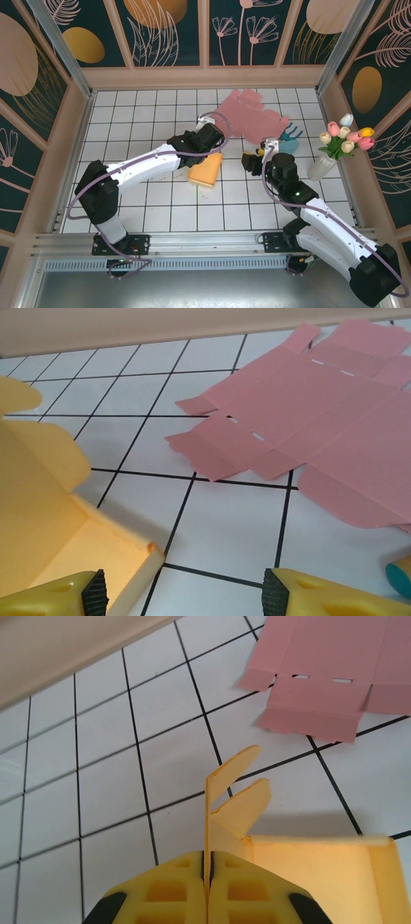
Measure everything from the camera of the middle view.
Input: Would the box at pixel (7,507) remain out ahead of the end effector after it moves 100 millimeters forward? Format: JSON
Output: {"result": true}
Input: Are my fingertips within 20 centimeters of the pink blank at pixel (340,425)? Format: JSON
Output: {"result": false}
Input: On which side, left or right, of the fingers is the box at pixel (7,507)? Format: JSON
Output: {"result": "left"}
